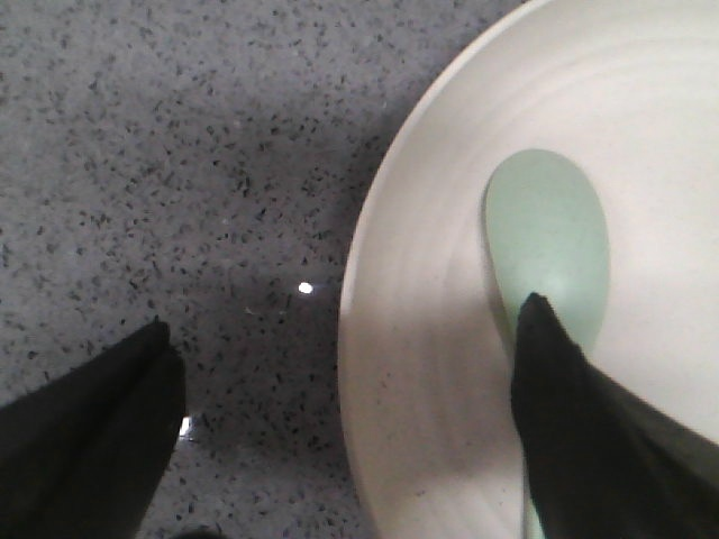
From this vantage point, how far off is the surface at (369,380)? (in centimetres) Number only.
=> 15.2
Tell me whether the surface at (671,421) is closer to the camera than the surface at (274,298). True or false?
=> True.
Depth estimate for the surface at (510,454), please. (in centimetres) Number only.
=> 16.4
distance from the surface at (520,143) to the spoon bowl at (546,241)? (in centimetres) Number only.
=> 3.2
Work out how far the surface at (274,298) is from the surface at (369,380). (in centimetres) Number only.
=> 3.7
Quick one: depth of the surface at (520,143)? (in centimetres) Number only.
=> 16.5
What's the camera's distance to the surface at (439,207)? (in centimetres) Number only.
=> 16.2
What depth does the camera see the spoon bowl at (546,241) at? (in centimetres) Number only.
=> 15.6
